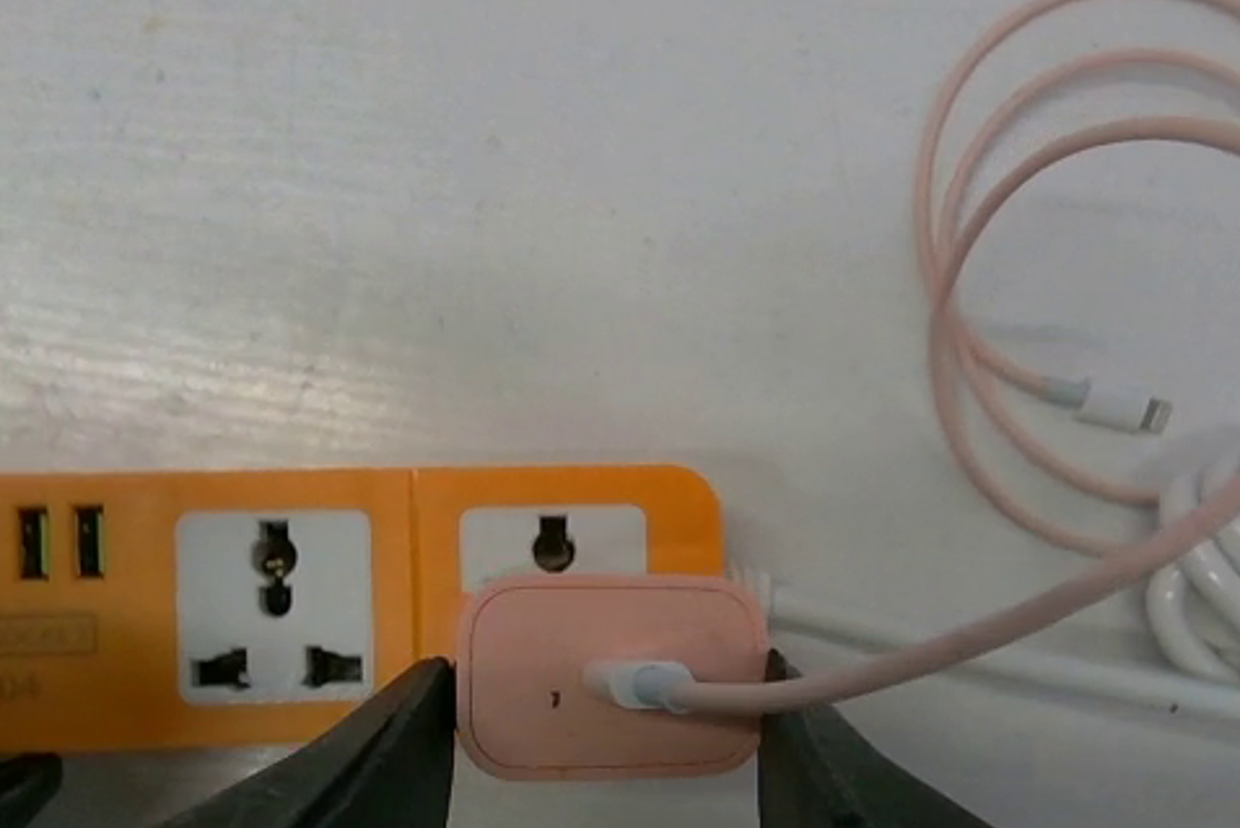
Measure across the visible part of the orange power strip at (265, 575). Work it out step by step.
Real size ≈ 4.9 cm
Endpoints: (262, 472), (270, 747)
Size in the image = √((270 - 262)² + (747 - 472)²) = 275 px
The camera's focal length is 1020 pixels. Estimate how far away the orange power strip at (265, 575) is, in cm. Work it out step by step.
Distance from the camera = focal length · real size / size in the image = 1020 · 4.9 / 275 = 18.2 cm
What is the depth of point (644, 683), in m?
0.133
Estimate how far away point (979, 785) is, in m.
0.225
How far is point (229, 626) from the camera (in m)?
0.181
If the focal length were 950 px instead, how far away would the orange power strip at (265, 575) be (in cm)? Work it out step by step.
Distance from the camera = focal length · real size / size in the image = 950 · 4.9 / 275 = 16.9 cm
